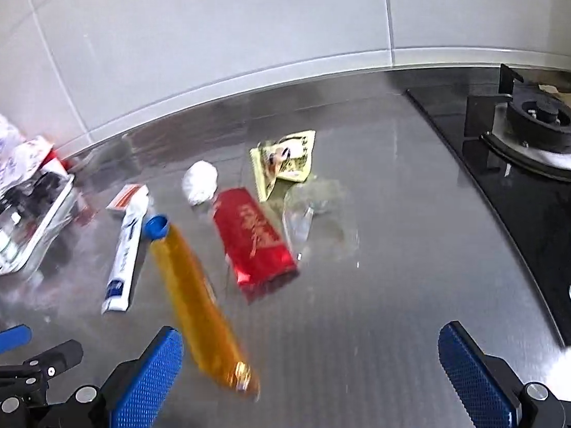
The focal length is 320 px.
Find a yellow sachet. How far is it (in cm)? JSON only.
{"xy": [284, 159], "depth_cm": 32.1}
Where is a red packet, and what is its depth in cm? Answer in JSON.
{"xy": [255, 236], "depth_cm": 29.4}
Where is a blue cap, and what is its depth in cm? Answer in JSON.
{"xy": [157, 227], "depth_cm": 34.5}
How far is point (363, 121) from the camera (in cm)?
44.5
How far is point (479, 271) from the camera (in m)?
0.243
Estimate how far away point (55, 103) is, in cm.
42.5
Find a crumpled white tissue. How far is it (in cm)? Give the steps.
Location: (200, 181)
Edges: (198, 205), (200, 160)
Apparent span = √((200 - 198)² + (205 - 160)²) = 45 px
Physical span ≈ 5.3 cm
Depth = focal length × physical span / apparent span = 320 × 5.3 / 45 = 37.7 cm
